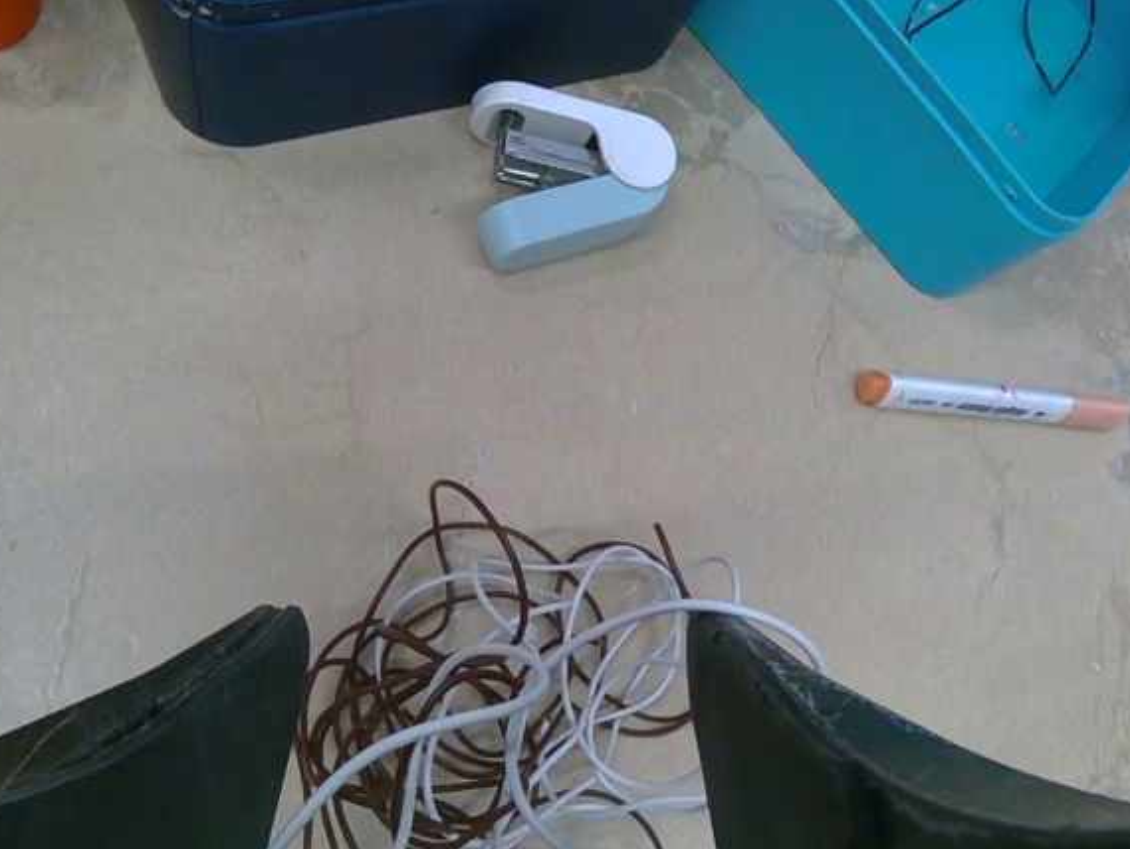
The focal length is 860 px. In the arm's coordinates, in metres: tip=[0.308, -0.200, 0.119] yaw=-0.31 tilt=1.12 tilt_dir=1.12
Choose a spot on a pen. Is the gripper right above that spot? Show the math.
Pen: at (994, 401)
Spot straight below the gripper: (404, 658)
Offset right in the image ≈ 0.213 m
Offset up in the image ≈ 0.099 m
Image right, in the arm's axes = (cos(yaw), sin(yaw)) = (cos(-0.31), sin(-0.31)) = (0.952, -0.305)
Image up, in the arm's axes = (-sin(yaw), cos(yaw)) = (0.305, 0.952)
Move = offset right × image right + offset up × image up = 0.213 × (0.952, -0.305) + 0.099 × (0.305, 0.952) = (0.233, 0.029) m
Goal = tip + move = (0.308, -0.200) + (0.233, 0.029) = (0.541, -0.171) m
Distance to move = √(0.233² + 0.029²) = 0.235 m
Lined up (within 0.02 m)? 0.235 ≥ 0.02, so no
